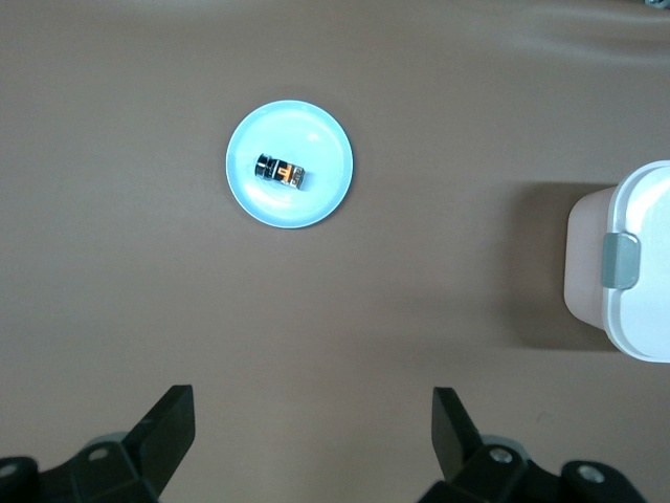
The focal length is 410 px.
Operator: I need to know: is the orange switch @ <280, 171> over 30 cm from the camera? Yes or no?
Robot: yes
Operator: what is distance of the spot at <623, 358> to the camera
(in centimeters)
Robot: 62.9
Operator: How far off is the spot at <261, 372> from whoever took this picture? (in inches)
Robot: 24.5
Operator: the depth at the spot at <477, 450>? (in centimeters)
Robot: 11.1
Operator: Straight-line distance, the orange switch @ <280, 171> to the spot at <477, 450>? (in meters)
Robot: 0.509
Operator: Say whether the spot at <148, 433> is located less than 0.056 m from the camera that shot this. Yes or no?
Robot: no
